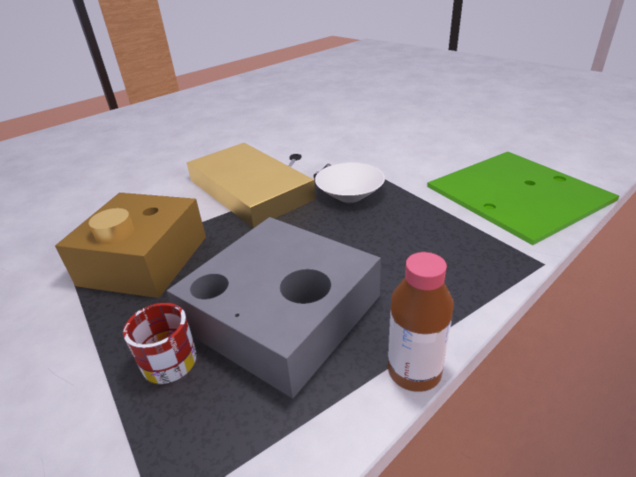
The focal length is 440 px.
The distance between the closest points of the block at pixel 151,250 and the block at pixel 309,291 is 5.9 centimetres.
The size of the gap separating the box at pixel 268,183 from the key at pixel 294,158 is 3.7 centimetres.
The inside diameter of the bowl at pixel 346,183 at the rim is 10.0 centimetres.
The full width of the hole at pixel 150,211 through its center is 1.9 centimetres.
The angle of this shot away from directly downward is 55 degrees.
